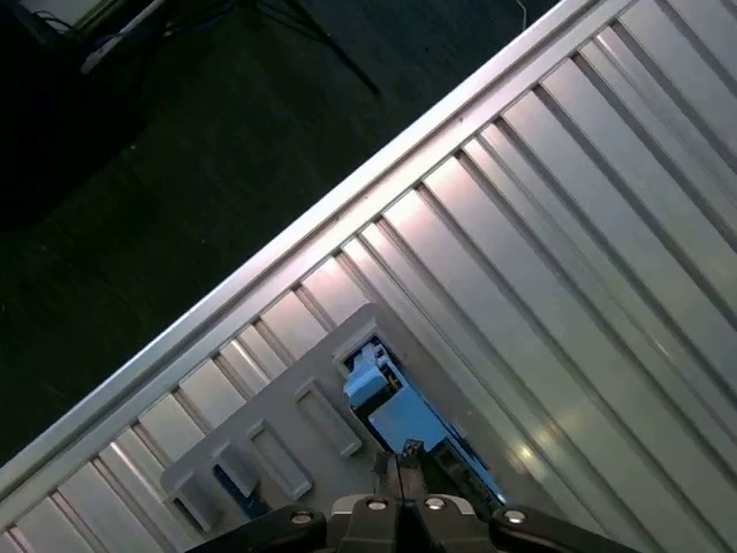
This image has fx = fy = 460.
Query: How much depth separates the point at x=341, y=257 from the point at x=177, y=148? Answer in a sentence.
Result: I'd say 81.5 cm.
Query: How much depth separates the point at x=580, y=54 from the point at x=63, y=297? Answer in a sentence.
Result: I'd say 80.1 cm.
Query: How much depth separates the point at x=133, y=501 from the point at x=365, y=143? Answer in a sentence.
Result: I'd say 82.4 cm.
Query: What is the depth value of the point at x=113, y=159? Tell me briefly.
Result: 115.8 cm from the camera.
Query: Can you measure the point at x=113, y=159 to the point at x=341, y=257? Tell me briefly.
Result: 107.2 cm
